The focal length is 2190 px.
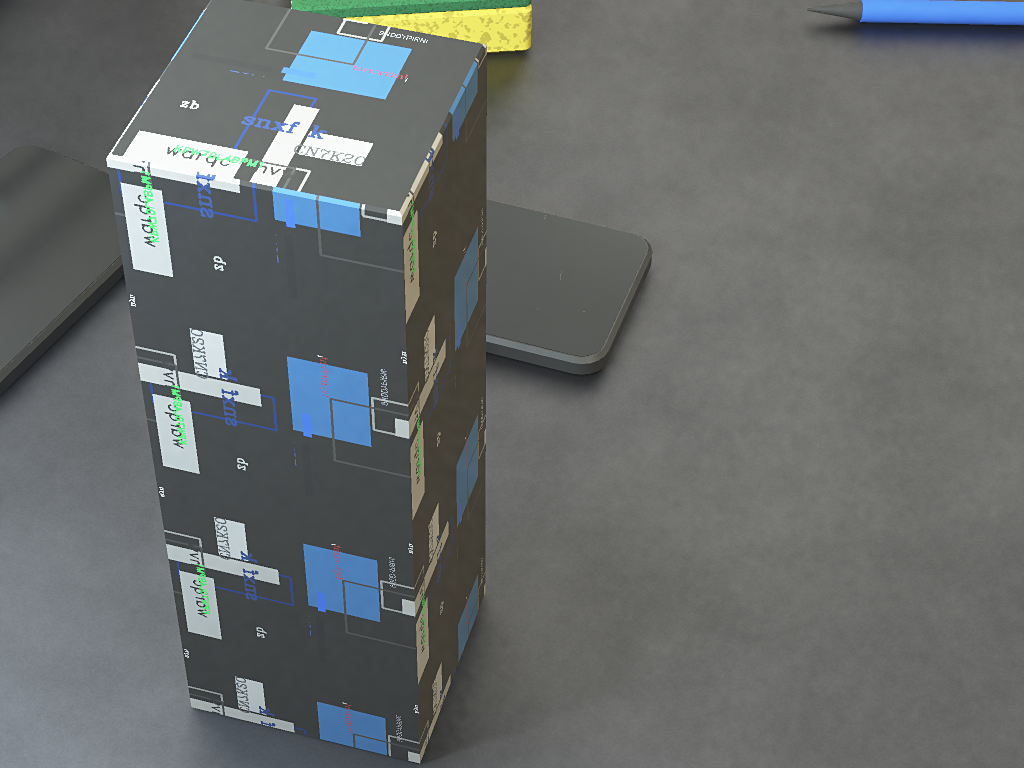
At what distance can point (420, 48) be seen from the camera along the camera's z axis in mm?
523

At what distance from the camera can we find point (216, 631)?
610 millimetres

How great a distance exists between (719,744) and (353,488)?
152mm

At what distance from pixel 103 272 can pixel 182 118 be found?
0.27m

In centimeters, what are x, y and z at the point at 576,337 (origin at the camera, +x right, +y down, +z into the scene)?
(2.2, -1.6, 74.0)

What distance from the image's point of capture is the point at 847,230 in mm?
793

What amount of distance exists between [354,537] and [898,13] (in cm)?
41.3

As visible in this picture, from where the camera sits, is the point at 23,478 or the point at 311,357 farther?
the point at 23,478

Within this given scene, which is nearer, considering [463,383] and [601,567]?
[463,383]

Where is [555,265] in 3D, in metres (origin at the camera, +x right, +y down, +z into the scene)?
(0.015, -0.041, 0.766)

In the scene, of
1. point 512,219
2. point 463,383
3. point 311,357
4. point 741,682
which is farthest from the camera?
point 512,219

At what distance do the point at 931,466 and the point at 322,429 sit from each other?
9.95 inches

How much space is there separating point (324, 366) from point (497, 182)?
29.9 centimetres

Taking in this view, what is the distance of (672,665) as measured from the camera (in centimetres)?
65.4

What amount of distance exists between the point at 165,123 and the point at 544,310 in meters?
0.27

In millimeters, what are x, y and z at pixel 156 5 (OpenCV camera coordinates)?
(-144, -153, 886)

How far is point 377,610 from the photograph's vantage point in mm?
582

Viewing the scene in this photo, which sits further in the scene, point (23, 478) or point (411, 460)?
point (23, 478)

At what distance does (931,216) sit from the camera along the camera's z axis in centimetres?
79.9

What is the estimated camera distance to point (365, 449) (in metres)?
0.54

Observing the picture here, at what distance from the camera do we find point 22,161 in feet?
2.63

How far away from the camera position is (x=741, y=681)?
25.58 inches

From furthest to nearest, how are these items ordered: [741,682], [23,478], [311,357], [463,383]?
1. [23,478]
2. [741,682]
3. [463,383]
4. [311,357]
